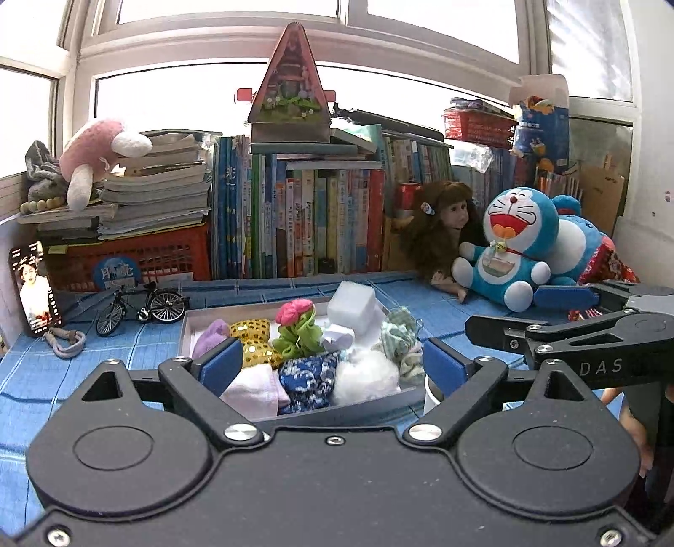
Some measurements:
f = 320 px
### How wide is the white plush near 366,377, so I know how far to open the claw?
7.0 centimetres

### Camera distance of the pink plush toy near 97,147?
40.1 centimetres

